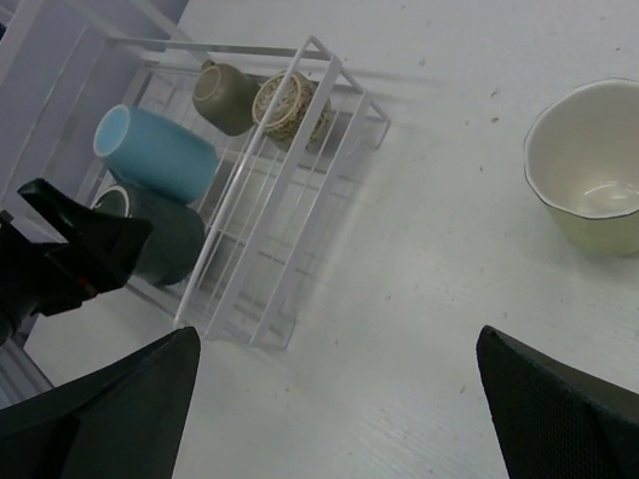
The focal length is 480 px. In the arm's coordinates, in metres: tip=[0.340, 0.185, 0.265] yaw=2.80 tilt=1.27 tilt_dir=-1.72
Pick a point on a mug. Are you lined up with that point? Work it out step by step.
Mug: pixel (609, 153)
Where the gripper would land if lowered straight down: (516, 382)
Error right in the picture: about 0.088 m
Error up in the picture: about 0.135 m
Picture right, in the arm's axes = (cos(yaw), sin(yaw)) = (cos(2.80), sin(2.80)) = (-0.942, 0.335)
Picture up, in the arm's axes = (-sin(yaw), cos(yaw)) = (-0.335, -0.942)
Move = error right * picture right + error up * picture up = 0.088 * (-0.942, 0.335) + 0.135 * (-0.335, -0.942) = (-0.128, -0.098) m
New position = tip + move = (0.340, 0.185) + (-0.128, -0.098) = (0.212, 0.087) m
Distance to move = sqrt((-0.128)^2 + (-0.098)^2) = 0.161 m
Lined up (within 0.02 m)? 0.161 >= 0.02, so no
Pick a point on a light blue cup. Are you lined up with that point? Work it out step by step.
Light blue cup: pixel (151, 153)
Where the gripper would land if lowered straight down: (516, 382)
Error right in the picture: about -0.293 m
Error up in the picture: about 0.225 m
Picture right, in the arm's axes = (cos(yaw), sin(yaw)) = (cos(2.80), sin(2.80)) = (-0.942, 0.335)
Picture up, in the arm's axes = (-sin(yaw), cos(yaw)) = (-0.335, -0.942)
Move = error right * picture right + error up * picture up = -0.293 * (-0.942, 0.335) + 0.225 * (-0.335, -0.942) = (0.201, -0.310) m
New position = tip + move = (0.340, 0.185) + (0.201, -0.310) = (0.541, -0.125) m
Distance to move = sqrt(0.201^2 + (-0.310)^2) = 0.369 m
Lined up (within 0.02 m)? 0.369 >= 0.02, so no
